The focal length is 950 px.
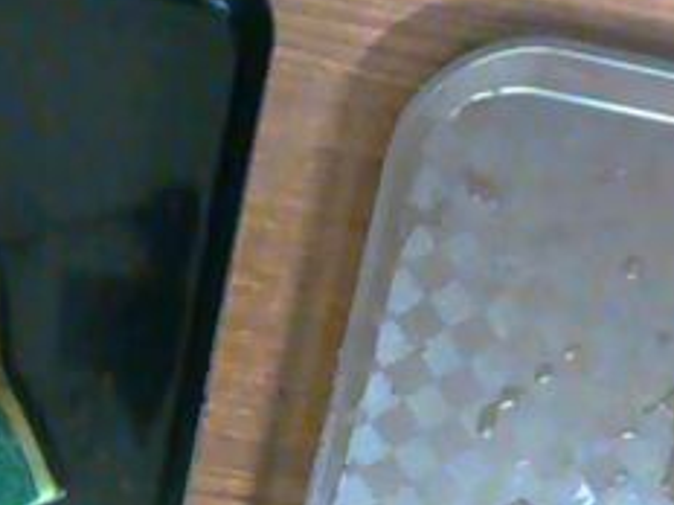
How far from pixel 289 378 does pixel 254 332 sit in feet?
0.065

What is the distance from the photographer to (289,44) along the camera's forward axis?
1.053 feet

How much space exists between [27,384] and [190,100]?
11.1 cm

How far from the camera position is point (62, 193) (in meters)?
0.308

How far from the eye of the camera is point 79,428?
312 millimetres

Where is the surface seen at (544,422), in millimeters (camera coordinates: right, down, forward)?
(66, 57, 338)

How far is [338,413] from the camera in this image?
328 mm

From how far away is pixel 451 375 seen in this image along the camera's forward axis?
1.092 feet

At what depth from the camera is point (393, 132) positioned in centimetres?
32.7

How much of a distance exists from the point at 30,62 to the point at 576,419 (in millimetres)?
219

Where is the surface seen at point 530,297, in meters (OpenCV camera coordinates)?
(0.061, 0.015, 0.336)

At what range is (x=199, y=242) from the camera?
0.316 meters

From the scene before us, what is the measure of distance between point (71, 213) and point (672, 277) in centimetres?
20.1

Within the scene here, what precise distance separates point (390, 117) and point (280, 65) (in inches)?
1.61

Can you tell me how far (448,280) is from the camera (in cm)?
33.1

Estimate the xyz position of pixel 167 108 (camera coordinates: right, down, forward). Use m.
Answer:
(-0.057, -0.048, 0.313)

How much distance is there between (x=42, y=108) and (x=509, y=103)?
156 mm

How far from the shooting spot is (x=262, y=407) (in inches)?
12.75
